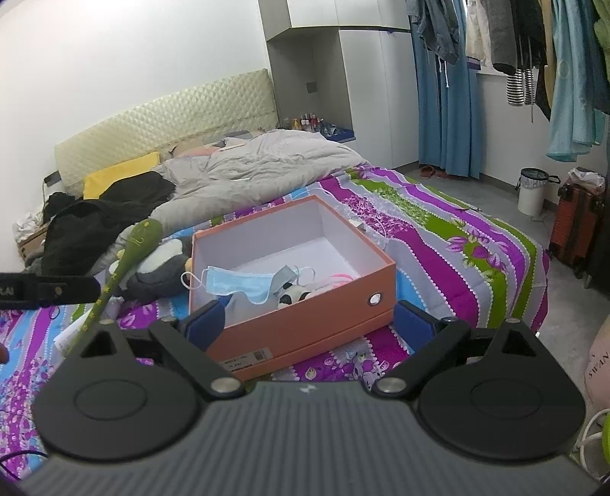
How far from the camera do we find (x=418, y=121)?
90.08 inches

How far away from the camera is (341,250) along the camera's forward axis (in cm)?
62.9

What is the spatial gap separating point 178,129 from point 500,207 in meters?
2.470

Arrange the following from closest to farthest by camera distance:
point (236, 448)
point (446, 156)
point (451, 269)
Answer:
point (236, 448)
point (451, 269)
point (446, 156)

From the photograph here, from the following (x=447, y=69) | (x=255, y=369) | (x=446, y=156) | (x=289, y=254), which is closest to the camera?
(x=255, y=369)

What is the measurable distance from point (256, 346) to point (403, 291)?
10.44 inches

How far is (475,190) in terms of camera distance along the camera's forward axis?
6.576 feet

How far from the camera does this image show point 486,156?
200.0 centimetres

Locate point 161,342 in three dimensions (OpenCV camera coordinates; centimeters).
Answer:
(-4.3, 3.1, 7.0)

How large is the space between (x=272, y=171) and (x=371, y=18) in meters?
1.637

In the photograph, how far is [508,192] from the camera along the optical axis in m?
1.893

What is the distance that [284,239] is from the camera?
0.700 m

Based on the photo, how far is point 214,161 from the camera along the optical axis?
1.300 m

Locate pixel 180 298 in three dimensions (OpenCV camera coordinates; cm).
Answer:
(-30.5, 14.6, 60.5)

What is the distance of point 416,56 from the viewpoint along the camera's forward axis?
1.964 m

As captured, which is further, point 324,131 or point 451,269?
point 324,131

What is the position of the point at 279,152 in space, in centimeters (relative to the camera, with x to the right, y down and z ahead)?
(-14.9, -39.7, 130.9)

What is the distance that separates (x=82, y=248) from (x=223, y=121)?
159.8cm

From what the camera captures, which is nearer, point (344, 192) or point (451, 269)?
point (451, 269)

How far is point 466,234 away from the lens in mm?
612

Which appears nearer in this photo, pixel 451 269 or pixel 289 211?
pixel 451 269

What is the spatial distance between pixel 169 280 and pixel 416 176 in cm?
229.0

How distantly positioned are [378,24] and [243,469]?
2.431m
